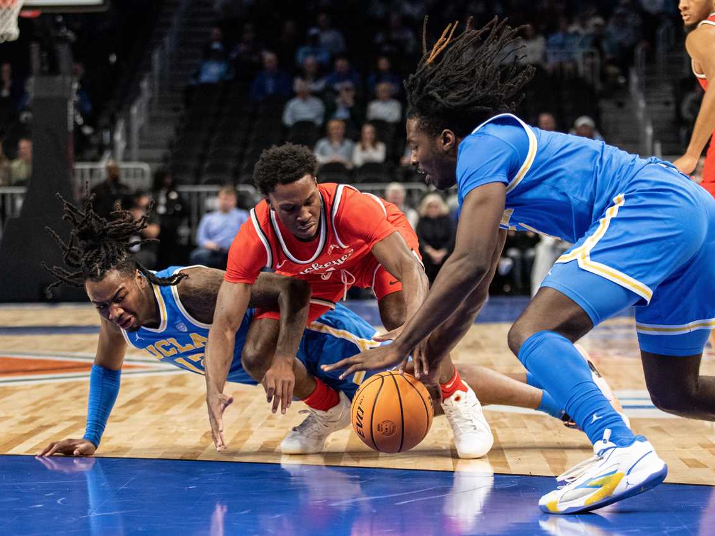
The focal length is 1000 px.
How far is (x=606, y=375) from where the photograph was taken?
6101mm

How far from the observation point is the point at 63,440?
405cm

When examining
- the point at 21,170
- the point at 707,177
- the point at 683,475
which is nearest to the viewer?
the point at 683,475

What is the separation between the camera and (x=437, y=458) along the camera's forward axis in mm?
4003

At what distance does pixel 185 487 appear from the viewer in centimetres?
347

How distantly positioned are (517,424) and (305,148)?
169 centimetres

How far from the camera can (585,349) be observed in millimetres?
7391

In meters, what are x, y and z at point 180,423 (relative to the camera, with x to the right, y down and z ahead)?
(-0.86, 0.75, 4.84)

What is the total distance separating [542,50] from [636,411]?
11.4 metres

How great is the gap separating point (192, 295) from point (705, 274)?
206 centimetres

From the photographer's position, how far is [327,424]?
13.9 ft

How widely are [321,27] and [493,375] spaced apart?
43.1 ft

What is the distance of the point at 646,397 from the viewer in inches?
211

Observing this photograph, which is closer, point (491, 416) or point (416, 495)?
point (416, 495)

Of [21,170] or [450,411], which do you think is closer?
[450,411]

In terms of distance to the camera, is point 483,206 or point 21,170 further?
point 21,170

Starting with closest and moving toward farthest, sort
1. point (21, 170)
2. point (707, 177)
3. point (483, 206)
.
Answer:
point (483, 206) → point (707, 177) → point (21, 170)

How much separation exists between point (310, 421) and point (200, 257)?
7.83 metres

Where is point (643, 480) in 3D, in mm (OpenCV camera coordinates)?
(833, 620, 2895)

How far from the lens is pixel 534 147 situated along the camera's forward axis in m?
3.20

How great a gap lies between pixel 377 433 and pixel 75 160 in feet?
42.7

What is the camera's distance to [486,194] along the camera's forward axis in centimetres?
303

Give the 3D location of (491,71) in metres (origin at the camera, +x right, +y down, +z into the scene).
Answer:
(0.44, -0.64, 3.25)
